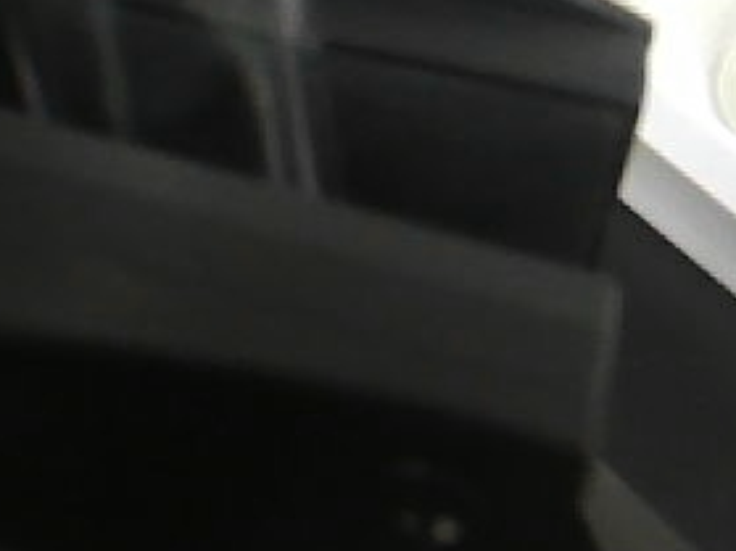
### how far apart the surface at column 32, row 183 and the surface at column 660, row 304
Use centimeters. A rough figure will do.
about 38 centimetres

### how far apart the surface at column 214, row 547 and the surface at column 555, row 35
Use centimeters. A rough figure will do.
about 5 centimetres

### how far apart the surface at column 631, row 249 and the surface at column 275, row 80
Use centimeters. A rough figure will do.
about 35 centimetres

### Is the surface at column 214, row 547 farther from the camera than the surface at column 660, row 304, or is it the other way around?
the surface at column 660, row 304

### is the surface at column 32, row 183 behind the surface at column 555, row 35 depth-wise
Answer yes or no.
no

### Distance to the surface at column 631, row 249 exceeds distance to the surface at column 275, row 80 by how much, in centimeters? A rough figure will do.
about 34 centimetres

